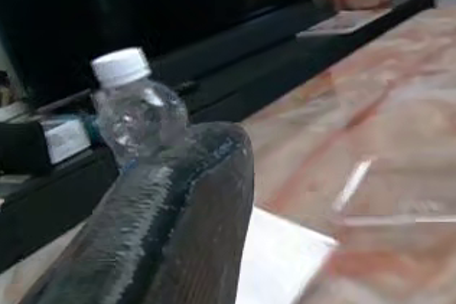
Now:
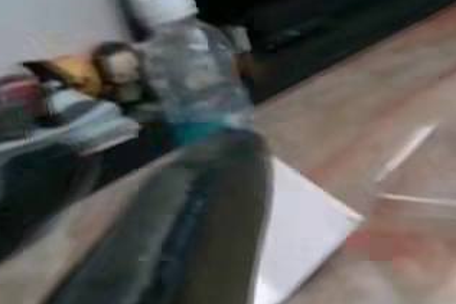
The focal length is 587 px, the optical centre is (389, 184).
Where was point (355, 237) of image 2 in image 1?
[331, 260]
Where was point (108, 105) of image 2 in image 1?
out of view
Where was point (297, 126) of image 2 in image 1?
hidden
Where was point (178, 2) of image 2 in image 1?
[134, 65]
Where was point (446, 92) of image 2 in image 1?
[361, 135]
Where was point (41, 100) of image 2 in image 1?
out of view
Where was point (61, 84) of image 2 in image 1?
out of view
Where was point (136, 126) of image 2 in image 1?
out of view
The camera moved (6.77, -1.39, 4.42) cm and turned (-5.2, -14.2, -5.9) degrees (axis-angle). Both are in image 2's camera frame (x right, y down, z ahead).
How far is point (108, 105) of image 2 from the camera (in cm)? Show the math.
Same point in image 1: out of view, so can't triangulate
Estimated depth ≈ 104.8 cm
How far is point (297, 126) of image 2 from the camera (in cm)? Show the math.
Same point in image 1: hidden, so can't triangulate
Estimated depth ≈ 49.5 cm
